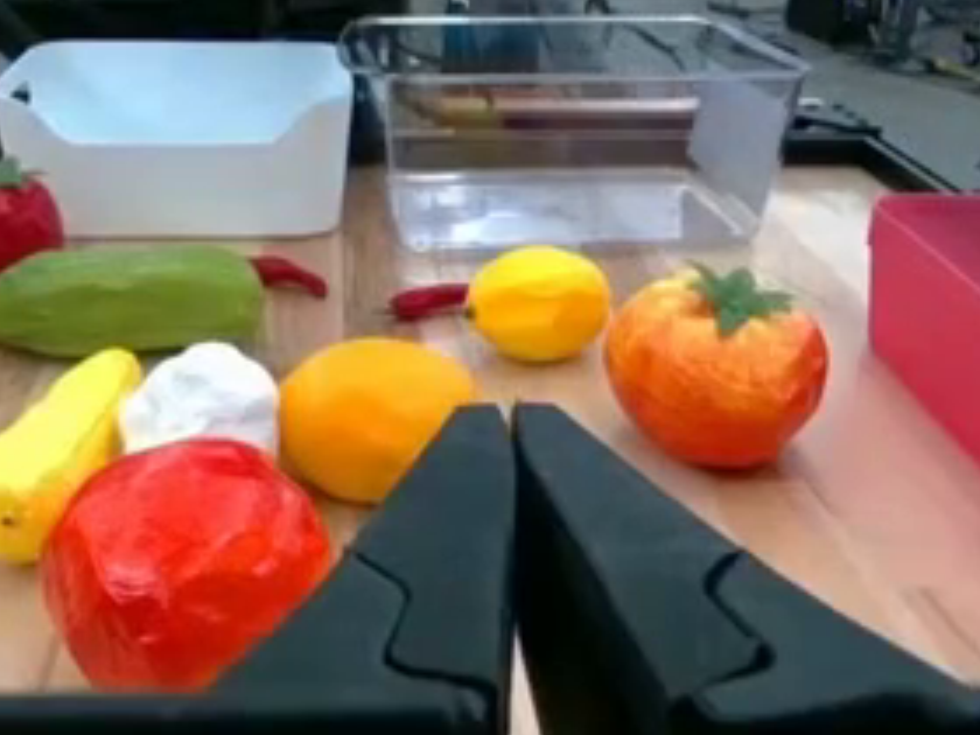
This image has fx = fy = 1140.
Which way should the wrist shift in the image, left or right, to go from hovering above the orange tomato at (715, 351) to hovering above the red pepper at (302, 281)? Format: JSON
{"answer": "left"}

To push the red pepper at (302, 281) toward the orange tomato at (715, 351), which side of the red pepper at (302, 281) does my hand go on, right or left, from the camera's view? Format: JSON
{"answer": "left"}

